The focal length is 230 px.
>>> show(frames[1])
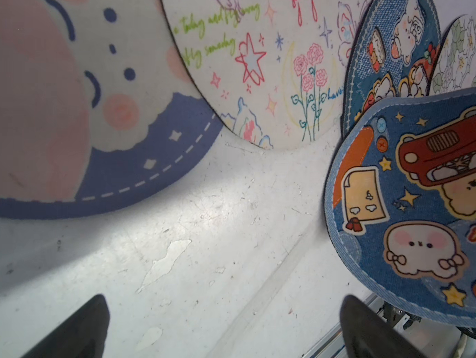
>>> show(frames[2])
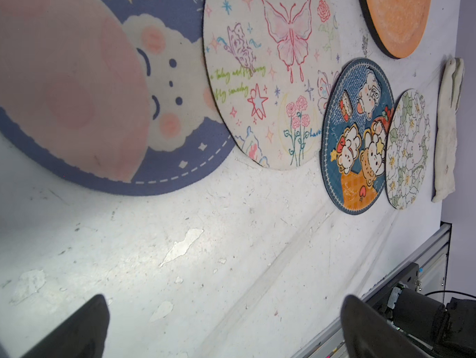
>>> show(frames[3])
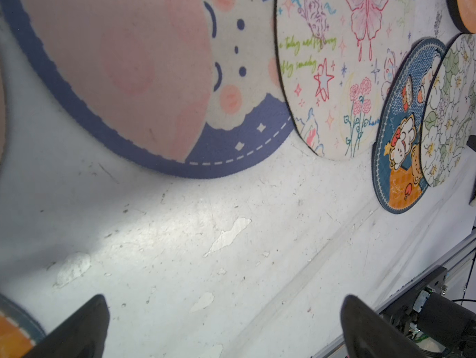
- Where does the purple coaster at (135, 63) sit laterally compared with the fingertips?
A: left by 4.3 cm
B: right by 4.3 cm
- A
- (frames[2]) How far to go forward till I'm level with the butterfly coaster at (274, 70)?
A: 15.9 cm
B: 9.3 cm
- A
